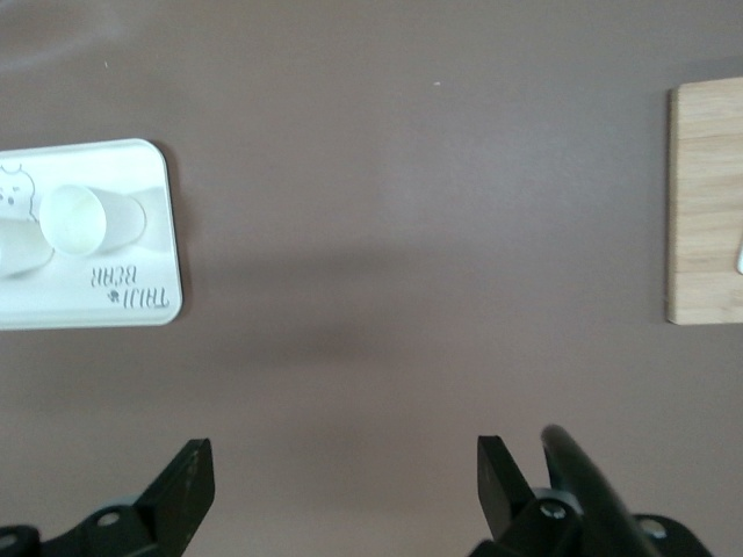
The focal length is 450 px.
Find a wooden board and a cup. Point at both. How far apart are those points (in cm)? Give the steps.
Wooden board: pixel (705, 225), depth ≈ 44.4 cm
Cup: pixel (86, 221), depth ≈ 48.1 cm
Difference across the image ≈ 64.1 cm
Depth difference = 48.1 − 44.4 = 3.7 cm
Distance = √(difference across the image² + depth difference²) = √(64.1² + 3.7²) = 64.2 cm
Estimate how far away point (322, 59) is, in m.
0.484
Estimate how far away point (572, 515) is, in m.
0.100
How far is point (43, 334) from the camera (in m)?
0.584
